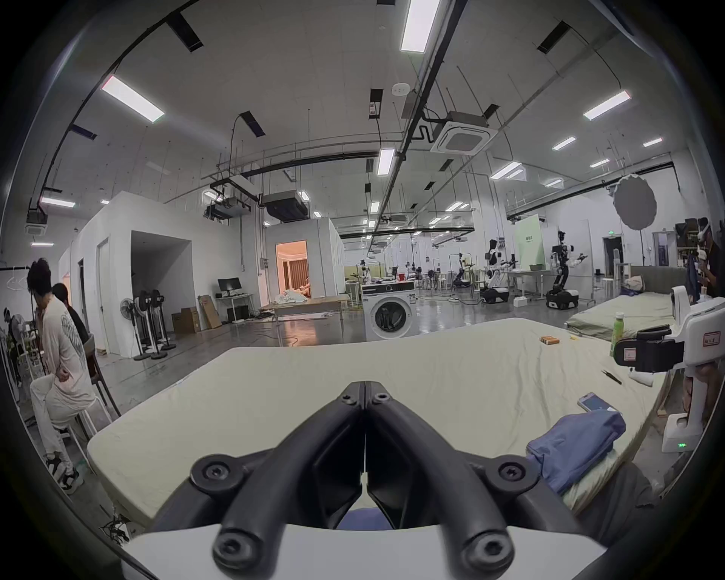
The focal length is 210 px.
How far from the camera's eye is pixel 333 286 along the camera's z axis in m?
7.234

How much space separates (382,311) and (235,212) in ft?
19.636

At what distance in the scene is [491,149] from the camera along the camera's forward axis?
6084mm

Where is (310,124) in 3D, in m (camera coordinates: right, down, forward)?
(-1.479, -4.628, 4.691)

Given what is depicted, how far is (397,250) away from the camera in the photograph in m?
8.685

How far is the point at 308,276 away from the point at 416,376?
269.49 inches

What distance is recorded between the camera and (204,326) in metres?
4.527

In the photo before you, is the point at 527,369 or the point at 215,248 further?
the point at 215,248

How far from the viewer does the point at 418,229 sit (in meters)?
8.407

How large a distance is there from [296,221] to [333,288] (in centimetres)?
273.4

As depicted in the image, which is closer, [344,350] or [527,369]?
[527,369]

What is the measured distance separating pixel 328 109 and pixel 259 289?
5.696 meters

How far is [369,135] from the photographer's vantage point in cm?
548.4

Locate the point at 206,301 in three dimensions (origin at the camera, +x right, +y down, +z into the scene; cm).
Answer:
(-408.5, 27.7, 462.9)

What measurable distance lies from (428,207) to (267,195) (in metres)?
6.748

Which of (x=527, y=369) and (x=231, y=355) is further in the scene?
(x=231, y=355)

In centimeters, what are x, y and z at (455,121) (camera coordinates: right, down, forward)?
(151.9, -278.5, 258.2)

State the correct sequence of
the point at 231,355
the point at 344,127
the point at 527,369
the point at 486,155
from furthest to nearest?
the point at 486,155
the point at 344,127
the point at 231,355
the point at 527,369

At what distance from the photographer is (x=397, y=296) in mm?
2311

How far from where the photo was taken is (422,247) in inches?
341.52

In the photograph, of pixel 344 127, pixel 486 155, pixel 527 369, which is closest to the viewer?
pixel 527 369

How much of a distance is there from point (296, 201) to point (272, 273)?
2729 mm

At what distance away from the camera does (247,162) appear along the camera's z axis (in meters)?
5.426
